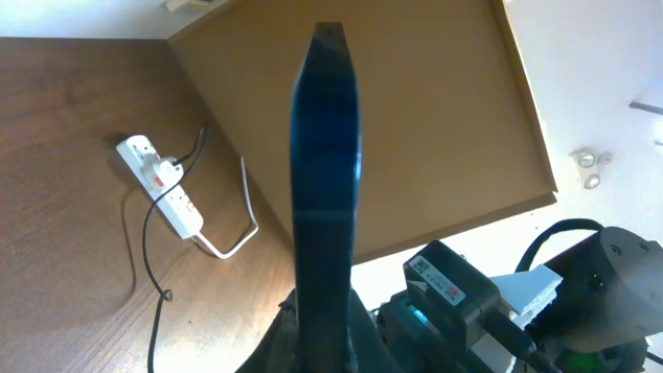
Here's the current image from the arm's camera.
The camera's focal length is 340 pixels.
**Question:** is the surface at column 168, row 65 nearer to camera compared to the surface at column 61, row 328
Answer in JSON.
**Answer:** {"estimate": false}

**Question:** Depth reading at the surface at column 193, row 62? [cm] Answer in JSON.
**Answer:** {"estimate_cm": 91.9}

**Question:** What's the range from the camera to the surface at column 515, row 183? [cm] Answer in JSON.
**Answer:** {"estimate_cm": 93.2}

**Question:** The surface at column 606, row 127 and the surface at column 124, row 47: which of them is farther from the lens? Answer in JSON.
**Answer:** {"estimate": "surface at column 606, row 127"}

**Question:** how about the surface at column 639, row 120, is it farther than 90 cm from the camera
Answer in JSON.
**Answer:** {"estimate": true}

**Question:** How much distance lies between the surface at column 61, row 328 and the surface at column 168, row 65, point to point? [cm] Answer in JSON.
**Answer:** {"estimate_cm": 66.7}

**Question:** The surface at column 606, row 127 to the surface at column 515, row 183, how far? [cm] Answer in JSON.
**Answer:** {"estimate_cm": 164.6}

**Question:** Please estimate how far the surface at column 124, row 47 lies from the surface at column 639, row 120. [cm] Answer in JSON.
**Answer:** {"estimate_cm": 262.4}

